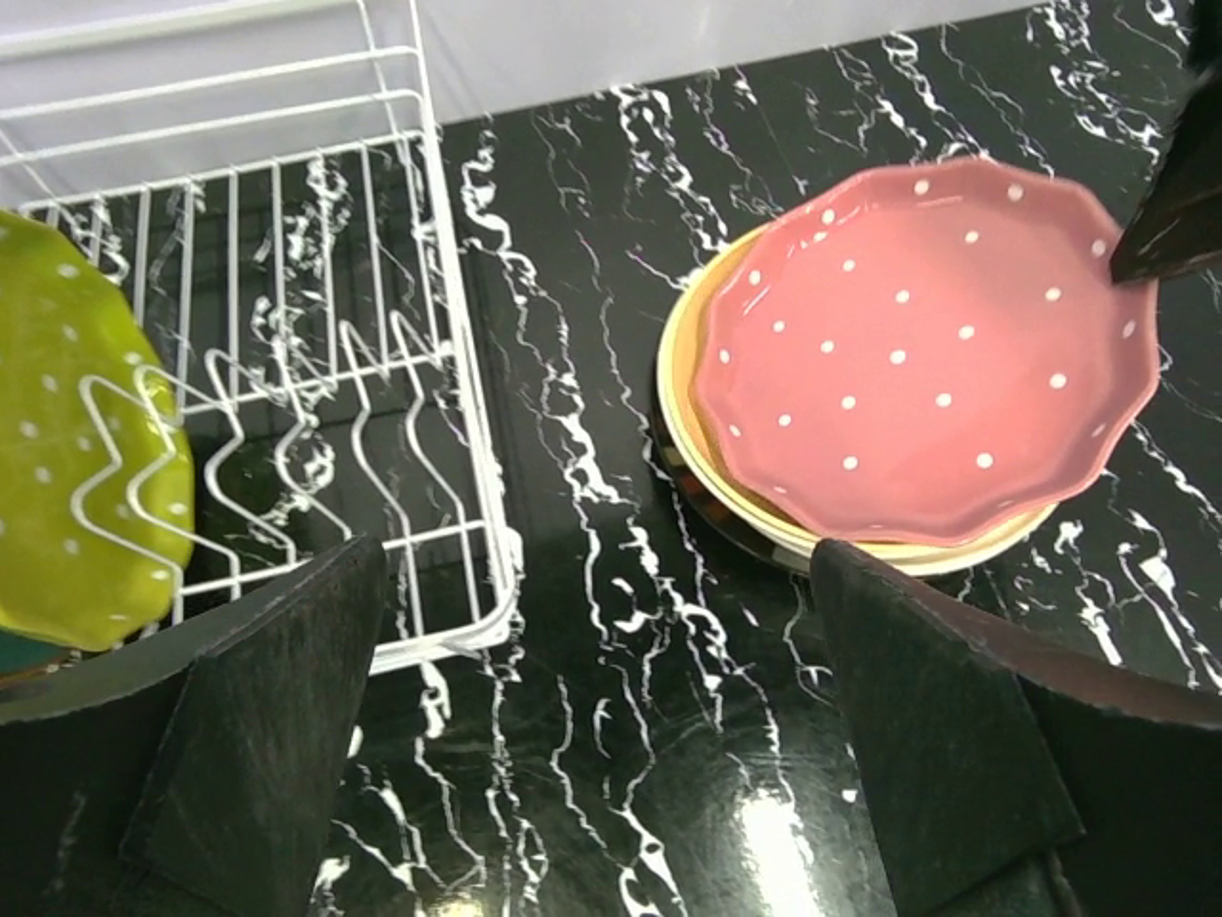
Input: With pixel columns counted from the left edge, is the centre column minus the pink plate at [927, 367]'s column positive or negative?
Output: negative
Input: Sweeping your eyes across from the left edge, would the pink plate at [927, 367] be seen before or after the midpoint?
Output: after
